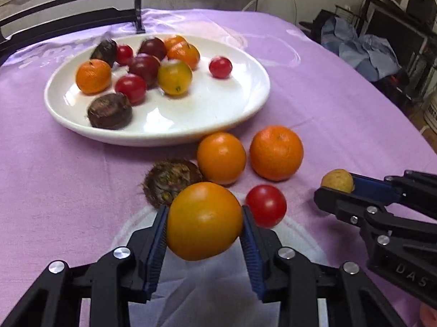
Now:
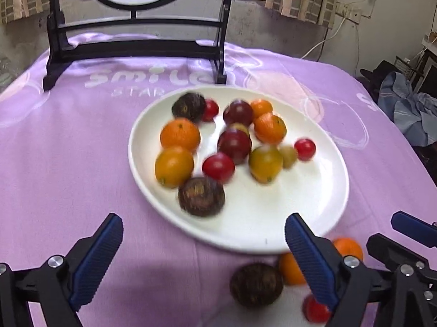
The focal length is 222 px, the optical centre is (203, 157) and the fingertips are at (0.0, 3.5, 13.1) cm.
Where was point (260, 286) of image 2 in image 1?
[172, 180]
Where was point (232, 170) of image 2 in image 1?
[143, 89]
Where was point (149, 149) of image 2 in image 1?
[66, 92]
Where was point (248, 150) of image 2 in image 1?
[156, 71]
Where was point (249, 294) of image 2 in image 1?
[159, 192]
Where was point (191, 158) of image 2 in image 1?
[104, 89]
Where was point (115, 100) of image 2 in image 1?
[43, 69]
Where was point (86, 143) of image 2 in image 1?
[17, 106]
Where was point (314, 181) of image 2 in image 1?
[233, 90]
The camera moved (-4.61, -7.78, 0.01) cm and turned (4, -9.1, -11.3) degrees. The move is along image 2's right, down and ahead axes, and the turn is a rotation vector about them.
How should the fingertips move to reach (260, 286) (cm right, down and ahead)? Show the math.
Match in image 1: (172, 180)
Lens distortion: too large to triangulate
Estimated depth ~ 14.7 cm
Right of the camera ~ 4.5 cm
Down from the camera ~ 10.0 cm
From the fingertips = (right, down, depth) - fingertips = (4.5, 10.0, 14.7) - (0.0, 3.5, 13.1) = (4.5, 6.5, 1.6) cm
Would closing now pinch that exact spot? no
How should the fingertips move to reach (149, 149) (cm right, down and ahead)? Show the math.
Match in image 1: (66, 92)
Lens distortion: too large to triangulate
Estimated depth ~ 24.2 cm
Right of the camera = (x - centre x) * depth / focal length = (149 - 203) * 24.2 / 222 = -5.9 cm
Down from the camera = (y - centre y) * depth / focal length = (149 - 157) * 24.2 / 222 = -0.9 cm
From the fingertips = (right, down, depth) - fingertips = (-5.9, -0.9, 24.2) - (0.0, 3.5, 13.1) = (-5.9, -4.4, 11.1) cm
Would closing now pinch that exact spot? no
